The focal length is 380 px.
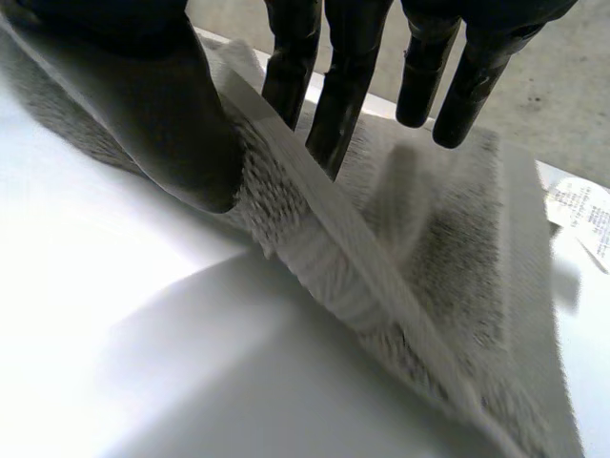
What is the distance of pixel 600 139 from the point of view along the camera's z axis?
0.51 metres

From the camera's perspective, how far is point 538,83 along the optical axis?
533 mm

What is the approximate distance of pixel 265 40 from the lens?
78.0 centimetres

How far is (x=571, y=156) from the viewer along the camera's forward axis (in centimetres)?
53.4

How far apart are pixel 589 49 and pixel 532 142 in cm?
13.2

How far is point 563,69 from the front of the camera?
0.51 meters

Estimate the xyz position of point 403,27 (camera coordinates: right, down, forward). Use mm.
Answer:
(168, -328, 617)

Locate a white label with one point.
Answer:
(581,215)

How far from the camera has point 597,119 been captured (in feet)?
1.66

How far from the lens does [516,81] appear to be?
54.8 cm

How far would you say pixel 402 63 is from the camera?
2.087 feet

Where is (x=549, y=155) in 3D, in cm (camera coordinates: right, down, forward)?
(36.5, -10.4, 54.9)
